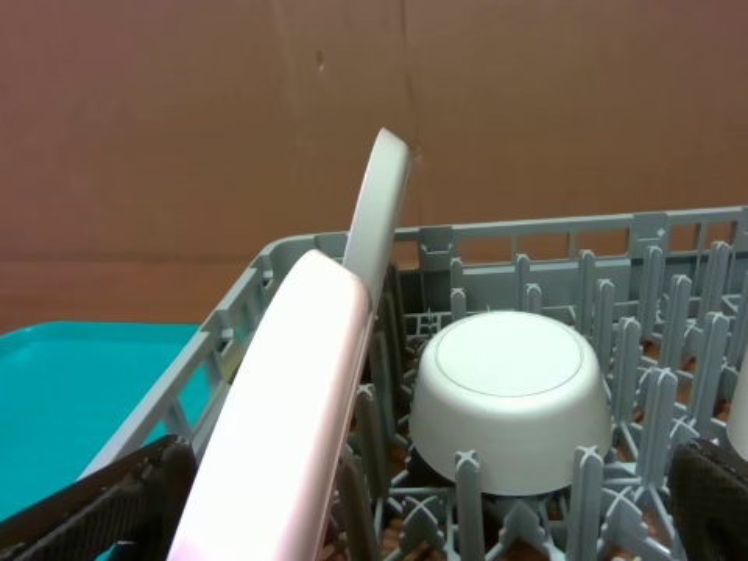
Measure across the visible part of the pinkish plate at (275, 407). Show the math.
Physical size ≈ 2.7 cm
Opposite edges: (227, 399), (345, 437)
Apparent size = √((345 - 227)² + (437 - 399)²) = 124 px
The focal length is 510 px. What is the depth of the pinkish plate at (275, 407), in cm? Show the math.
Distance from the camera = focal length × physical size / apparent size = 510 × 2.7 / 124 = 11.1 cm
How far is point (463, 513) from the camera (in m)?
0.24
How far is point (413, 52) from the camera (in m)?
0.55
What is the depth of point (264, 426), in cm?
10.4
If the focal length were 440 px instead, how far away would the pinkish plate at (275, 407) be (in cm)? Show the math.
Distance from the camera = focal length × physical size / apparent size = 440 × 2.7 / 124 = 9.6 cm
